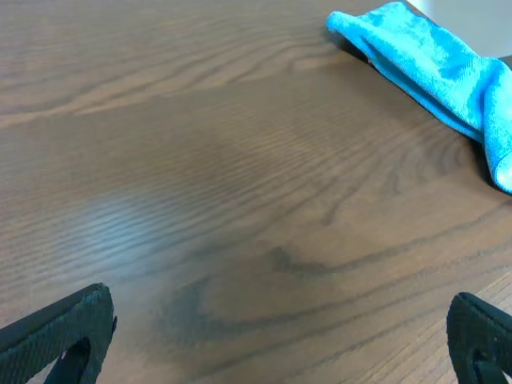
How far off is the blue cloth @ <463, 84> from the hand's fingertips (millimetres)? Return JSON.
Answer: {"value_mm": 369}
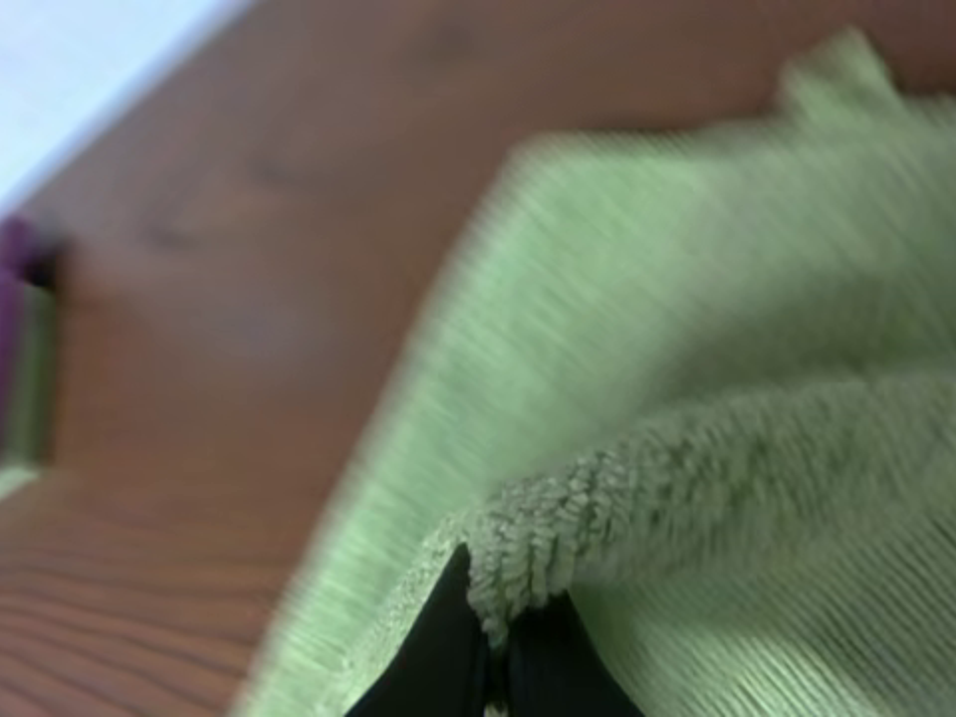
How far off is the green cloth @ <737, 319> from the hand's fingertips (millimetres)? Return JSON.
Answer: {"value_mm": 85}
